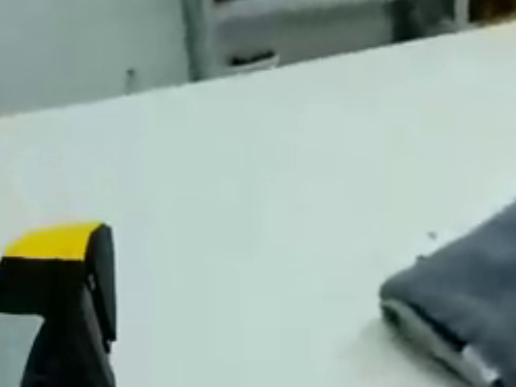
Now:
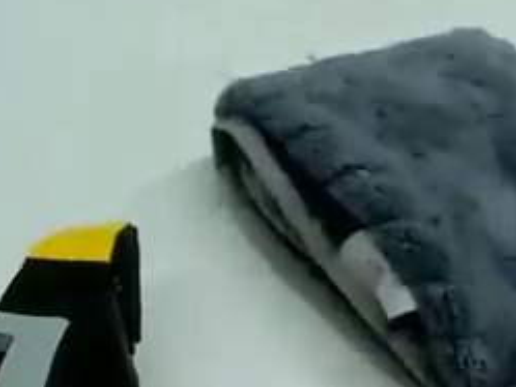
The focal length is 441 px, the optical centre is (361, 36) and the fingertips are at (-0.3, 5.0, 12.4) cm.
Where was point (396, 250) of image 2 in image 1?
[488, 350]
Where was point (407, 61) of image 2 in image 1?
[492, 235]
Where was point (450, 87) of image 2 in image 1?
out of view
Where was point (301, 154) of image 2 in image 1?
[432, 311]
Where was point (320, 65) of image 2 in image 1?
[439, 254]
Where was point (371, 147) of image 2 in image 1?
[472, 299]
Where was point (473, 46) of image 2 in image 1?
out of view
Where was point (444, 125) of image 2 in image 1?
[515, 274]
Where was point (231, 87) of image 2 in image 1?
[387, 281]
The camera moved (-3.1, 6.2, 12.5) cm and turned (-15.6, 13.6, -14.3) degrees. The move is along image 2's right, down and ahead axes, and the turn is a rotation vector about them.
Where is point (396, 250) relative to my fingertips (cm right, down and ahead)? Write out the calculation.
In image 1: (488, 350)
Lens distortion: too large to triangulate
Depth ≈ 11.9 cm
Right of the camera ≈ 1.0 cm
Down from the camera ≈ 6.3 cm
From the fingertips = (right, down, depth) − fingertips = (1.0, 6.3, 11.9) − (-0.3, 5.0, 12.4) = (1.3, 1.3, -0.5) cm
If I closed now, would that point be between the fingertips? maybe
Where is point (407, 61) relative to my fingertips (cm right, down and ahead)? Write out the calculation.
In image 1: (492, 235)
Lens distortion: too large to triangulate
Depth ≈ 21.7 cm
Right of the camera = (x − centre x) × depth / focal length = (407 − 361) × 21.7 / 441 = 2.3 cm
Down from the camera = (y − centre y) × depth / focal length = (61 − 36) × 21.7 / 441 = 1.2 cm
From the fingertips = (right, down, depth) − fingertips = (2.3, 1.2, 21.7) − (-0.3, 5.0, 12.4) = (2.6, -3.8, 9.3) cm
If I closed now, would that point be between the fingertips? no
